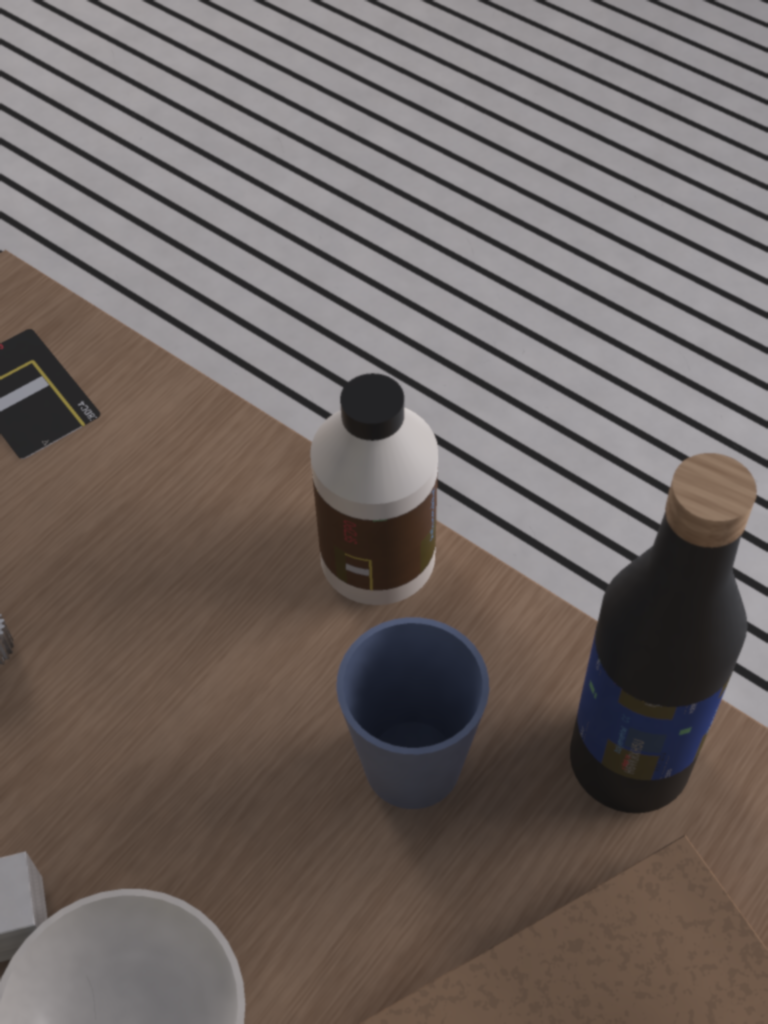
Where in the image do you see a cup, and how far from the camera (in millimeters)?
(412, 707), 689 millimeters

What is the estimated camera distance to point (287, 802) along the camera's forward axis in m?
0.681

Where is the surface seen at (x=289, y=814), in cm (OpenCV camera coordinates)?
(-4.6, 14.7, 67.7)

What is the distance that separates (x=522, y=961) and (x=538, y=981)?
0.035 ft

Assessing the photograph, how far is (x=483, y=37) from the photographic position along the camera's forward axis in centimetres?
215.9

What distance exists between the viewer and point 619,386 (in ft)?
5.791

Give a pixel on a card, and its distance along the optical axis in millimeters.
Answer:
(38, 396), 825 millimeters

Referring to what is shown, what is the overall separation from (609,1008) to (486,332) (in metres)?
1.302

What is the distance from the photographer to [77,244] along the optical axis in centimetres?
192.1

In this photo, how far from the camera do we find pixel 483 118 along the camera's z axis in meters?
2.054

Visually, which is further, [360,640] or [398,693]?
[398,693]

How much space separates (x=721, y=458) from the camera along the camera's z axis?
507 mm

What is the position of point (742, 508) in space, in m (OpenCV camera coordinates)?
(0.127, -0.001, 0.495)

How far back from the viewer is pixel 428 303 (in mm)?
1849

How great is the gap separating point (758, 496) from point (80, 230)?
981 millimetres

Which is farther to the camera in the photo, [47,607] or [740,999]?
[47,607]

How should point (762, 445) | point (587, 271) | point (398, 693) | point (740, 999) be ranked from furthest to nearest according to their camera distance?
point (587, 271)
point (762, 445)
point (398, 693)
point (740, 999)

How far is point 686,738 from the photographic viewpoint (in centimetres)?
61.0

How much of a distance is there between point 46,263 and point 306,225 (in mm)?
358
